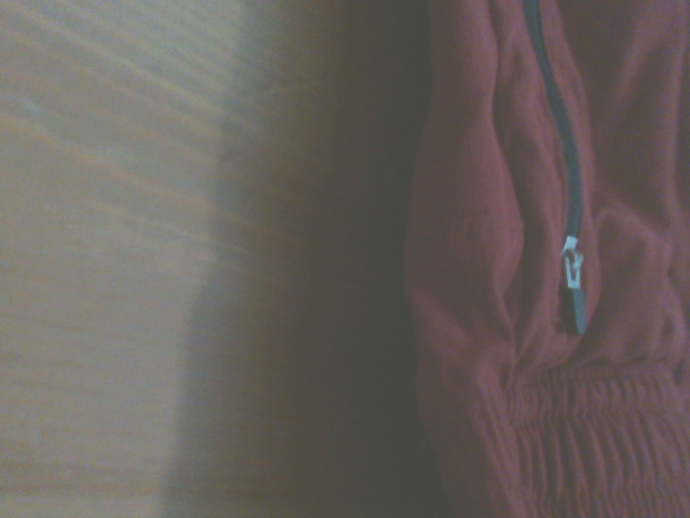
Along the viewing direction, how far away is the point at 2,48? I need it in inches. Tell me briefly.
Somewhere near 5.0 inches.
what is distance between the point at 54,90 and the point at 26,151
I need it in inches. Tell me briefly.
About 0.6 inches, straight-line.
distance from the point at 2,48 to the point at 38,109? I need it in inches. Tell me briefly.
I'd say 0.5 inches.
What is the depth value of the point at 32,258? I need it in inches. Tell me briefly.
Around 5.0 inches.
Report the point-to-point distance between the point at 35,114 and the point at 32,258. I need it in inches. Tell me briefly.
It's about 1.1 inches.
